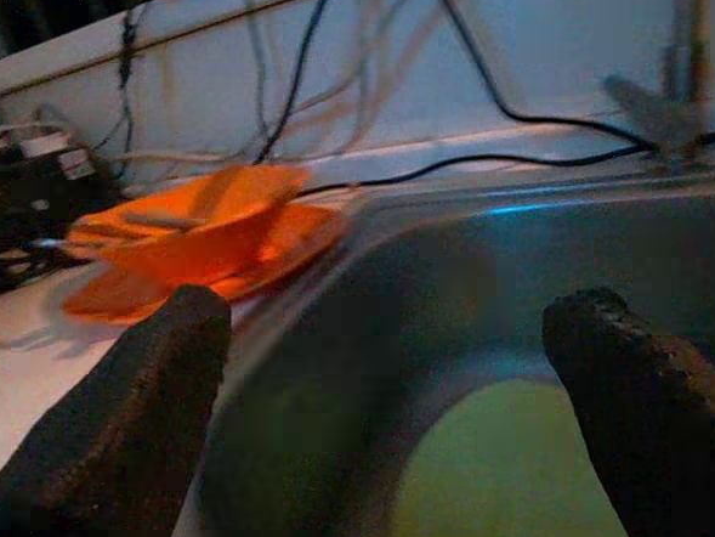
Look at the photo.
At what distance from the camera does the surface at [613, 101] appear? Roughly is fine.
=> About 14 inches
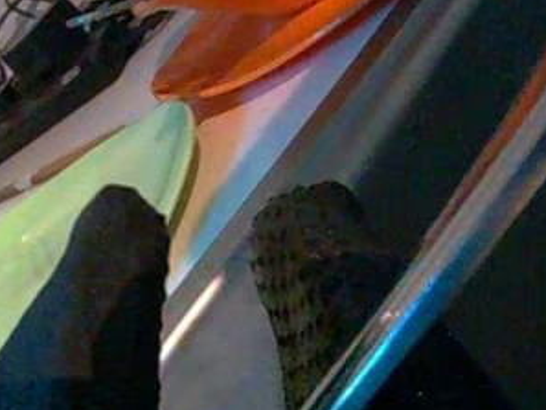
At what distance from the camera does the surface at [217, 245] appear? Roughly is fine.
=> About 11 inches
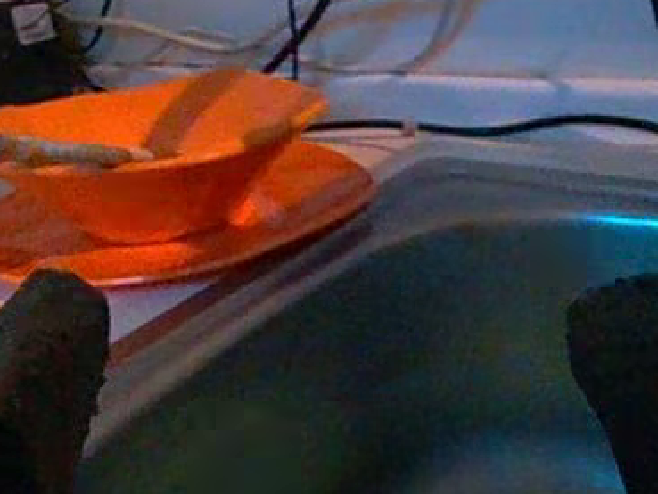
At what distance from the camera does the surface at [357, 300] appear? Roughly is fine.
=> About 14 inches
